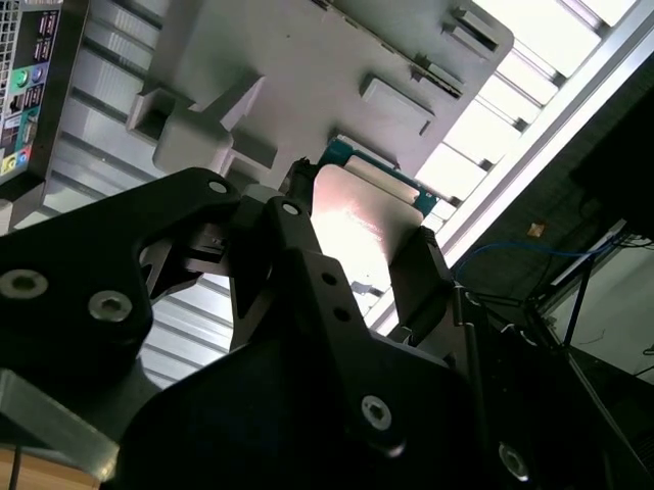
I'm wondering how far the grey plastic fixture at (307, 61) is from point (512, 319).
[a] 1.349 meters
[b] 2.887 meters
[c] 6.178 meters
a
I'm wondering how far point (340, 20) is from point (379, 426).
[a] 0.415 meters
[b] 0.278 meters
b
I'm wondering how far point (514, 225) is from point (92, 226).
[a] 2.881 meters
[b] 1.330 meters
b
